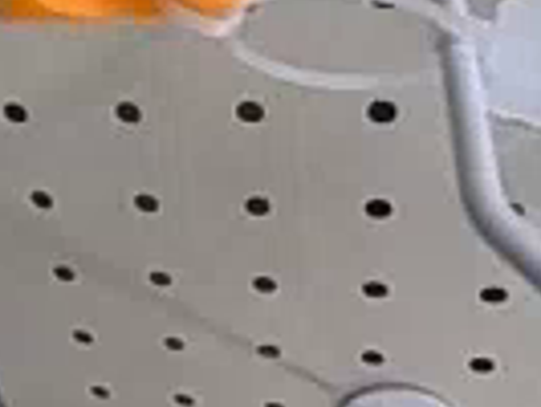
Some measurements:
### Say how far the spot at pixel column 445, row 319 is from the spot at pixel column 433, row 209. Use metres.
0.040 metres

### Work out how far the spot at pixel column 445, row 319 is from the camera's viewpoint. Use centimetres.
24.7 centimetres

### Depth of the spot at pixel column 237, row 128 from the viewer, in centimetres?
20.9 centimetres

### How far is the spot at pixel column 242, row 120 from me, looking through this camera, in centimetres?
20.7 centimetres

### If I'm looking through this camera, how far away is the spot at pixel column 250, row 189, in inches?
8.7 inches

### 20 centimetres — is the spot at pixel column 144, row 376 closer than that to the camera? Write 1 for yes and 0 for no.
0

